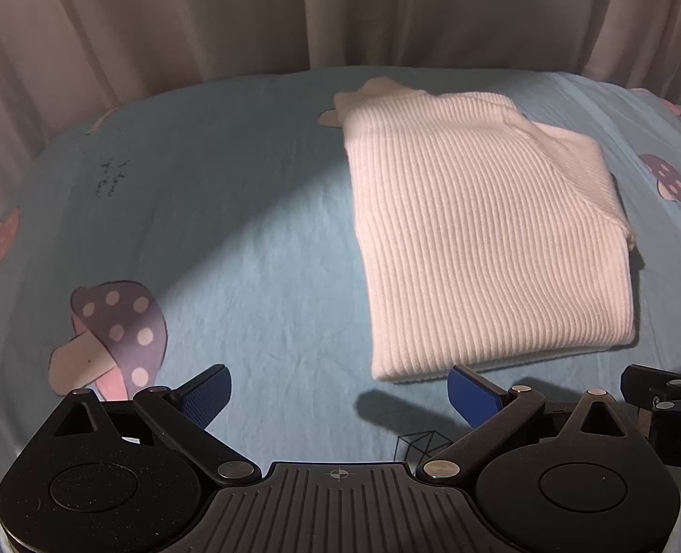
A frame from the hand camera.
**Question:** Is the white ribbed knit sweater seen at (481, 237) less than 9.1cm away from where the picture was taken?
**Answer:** No

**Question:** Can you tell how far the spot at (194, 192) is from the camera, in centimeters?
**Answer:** 32.2cm

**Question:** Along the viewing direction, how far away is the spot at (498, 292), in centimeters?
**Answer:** 19.8cm

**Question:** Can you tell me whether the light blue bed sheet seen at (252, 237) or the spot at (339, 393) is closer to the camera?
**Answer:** The spot at (339, 393)

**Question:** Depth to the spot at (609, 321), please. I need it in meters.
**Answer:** 0.179m

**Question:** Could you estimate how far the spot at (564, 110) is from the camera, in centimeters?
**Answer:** 34.7cm

